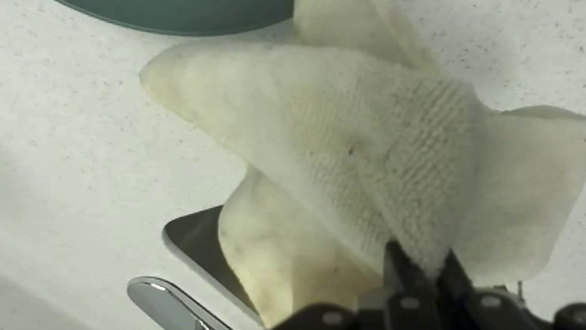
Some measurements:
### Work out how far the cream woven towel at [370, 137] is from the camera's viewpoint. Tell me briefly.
Estimated at 0.166 m.

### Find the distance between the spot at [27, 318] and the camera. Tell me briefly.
Estimated at 0.599 m.

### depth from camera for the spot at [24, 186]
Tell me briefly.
0.476 m, roughly.

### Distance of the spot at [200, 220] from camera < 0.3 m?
Nope

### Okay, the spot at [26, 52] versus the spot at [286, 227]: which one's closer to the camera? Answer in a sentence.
The nearer one is the spot at [286, 227].

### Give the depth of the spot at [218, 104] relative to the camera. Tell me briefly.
Close to 0.180 m.

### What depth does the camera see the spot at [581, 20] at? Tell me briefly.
Close to 0.293 m.

